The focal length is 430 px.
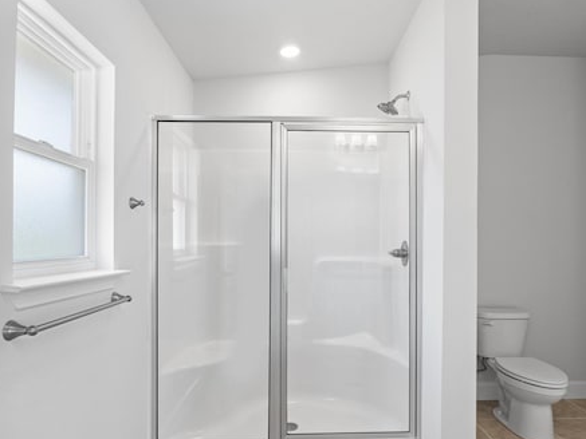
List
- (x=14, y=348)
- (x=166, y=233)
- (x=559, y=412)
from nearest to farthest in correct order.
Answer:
(x=14, y=348) → (x=166, y=233) → (x=559, y=412)

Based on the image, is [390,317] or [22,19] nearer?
[22,19]

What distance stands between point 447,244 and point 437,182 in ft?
1.00

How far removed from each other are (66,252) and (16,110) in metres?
0.53

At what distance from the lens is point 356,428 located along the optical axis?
89.3 inches

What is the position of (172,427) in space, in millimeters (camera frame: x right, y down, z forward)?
(-631, 1098, 2259)

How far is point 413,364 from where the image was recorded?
88.5 inches

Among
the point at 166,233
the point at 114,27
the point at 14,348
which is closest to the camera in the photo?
the point at 14,348

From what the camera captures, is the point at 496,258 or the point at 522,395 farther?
the point at 496,258

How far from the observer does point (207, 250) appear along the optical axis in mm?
2377

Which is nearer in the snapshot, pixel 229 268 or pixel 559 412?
pixel 229 268

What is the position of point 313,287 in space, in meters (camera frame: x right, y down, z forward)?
(0.11, 0.37, 2.36)

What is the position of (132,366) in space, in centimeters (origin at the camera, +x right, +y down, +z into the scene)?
(-75, 69, 203)

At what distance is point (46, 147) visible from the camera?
1507mm

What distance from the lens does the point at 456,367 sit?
1.95 meters

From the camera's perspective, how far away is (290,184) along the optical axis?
7.72 ft

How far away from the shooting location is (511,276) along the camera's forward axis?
3142mm

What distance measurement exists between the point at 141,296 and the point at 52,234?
2.21ft

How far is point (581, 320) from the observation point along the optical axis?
311 centimetres

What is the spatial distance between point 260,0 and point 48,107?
1.25 meters

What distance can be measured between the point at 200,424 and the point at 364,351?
97 centimetres

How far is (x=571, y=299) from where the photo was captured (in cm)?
312

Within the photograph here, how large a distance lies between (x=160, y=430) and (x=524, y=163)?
3000mm
